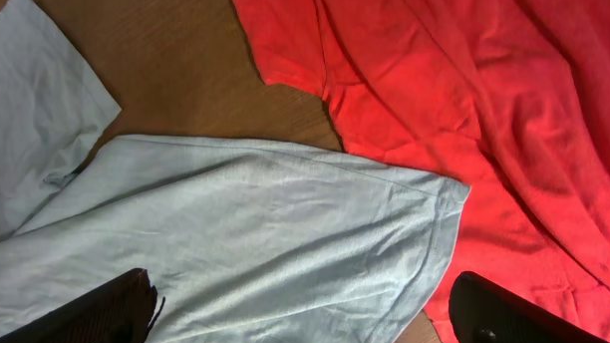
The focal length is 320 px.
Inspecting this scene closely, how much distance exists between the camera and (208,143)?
1.032 feet

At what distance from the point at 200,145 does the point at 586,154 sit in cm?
35.3

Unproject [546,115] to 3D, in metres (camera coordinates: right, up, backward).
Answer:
(0.215, 0.050, -0.288)

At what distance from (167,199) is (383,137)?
21.7 centimetres

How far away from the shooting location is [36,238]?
0.329 meters

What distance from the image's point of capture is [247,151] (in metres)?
0.312

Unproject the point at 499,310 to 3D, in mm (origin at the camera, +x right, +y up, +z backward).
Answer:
(44, -32, -74)

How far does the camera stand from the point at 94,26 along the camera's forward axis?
31.9 cm

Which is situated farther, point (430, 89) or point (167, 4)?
point (167, 4)

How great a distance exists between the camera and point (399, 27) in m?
0.284

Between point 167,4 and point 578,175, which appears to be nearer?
point 578,175

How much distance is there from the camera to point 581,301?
288 mm

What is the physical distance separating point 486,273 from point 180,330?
29.8 centimetres

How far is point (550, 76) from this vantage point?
28.6 cm

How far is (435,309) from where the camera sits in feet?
0.996

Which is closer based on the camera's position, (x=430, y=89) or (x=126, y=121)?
(x=430, y=89)

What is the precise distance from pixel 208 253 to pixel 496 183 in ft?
0.911
